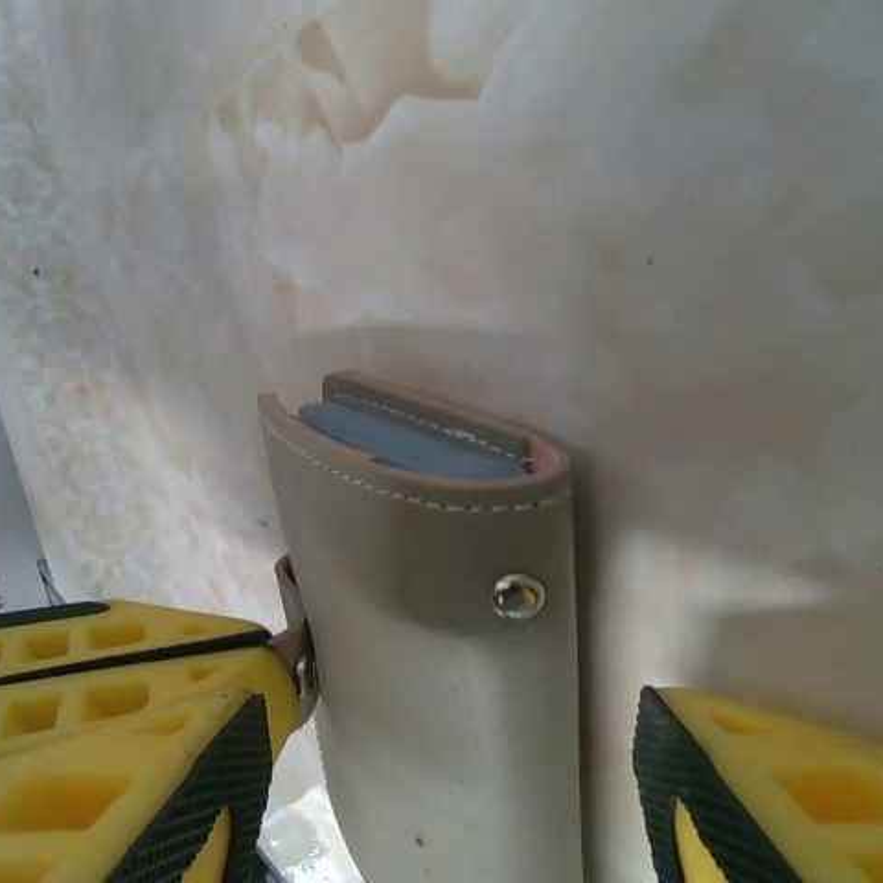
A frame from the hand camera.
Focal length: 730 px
**what depth is the holder at pixel [431, 644] at
[1] 10.0 centimetres
[2] 17.1 centimetres**
1

**How far is the holder at pixel [431, 644] displaced sideways from the gripper fingers?**
Left: 0.3 centimetres.

